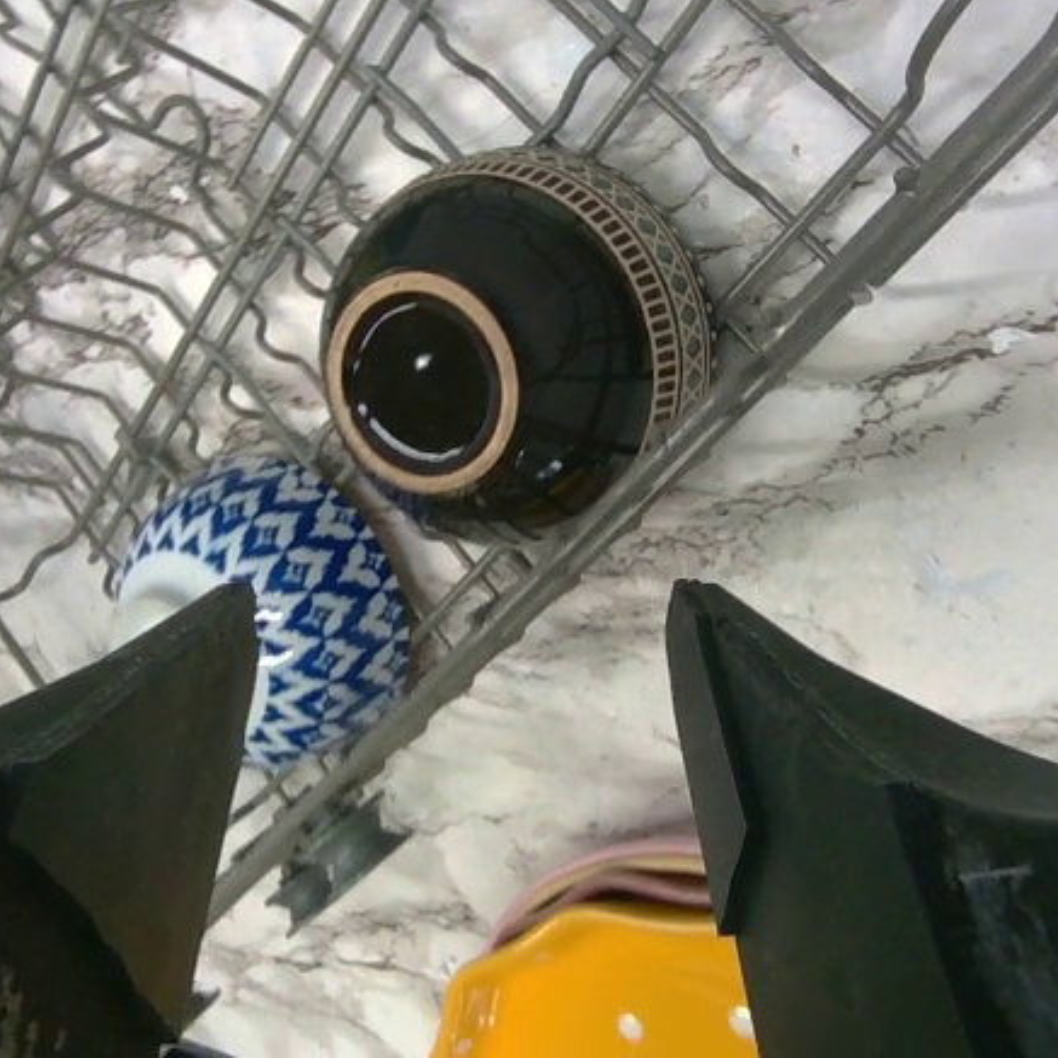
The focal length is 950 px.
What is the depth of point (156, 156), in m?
0.352
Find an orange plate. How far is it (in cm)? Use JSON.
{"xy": [606, 979], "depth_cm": 27.9}
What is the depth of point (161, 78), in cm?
34.3
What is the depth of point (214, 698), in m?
0.127
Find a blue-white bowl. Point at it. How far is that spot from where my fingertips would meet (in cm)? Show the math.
Where the fingertips would meet: at (466, 608), depth ≈ 14.9 cm
Blue-white bowl: at (257, 524), depth ≈ 30.6 cm
Ahead = object depth − fingertip depth = 30.6 − 14.9 = 15.7 cm
Right of the fingertips ≈ -7.3 cm
Down from the fingertips ≈ -0.7 cm
Distance = √(ahead² + right² + down²) = √(15.7² + (-7.3)² + (-0.7)²) = 17.3 cm
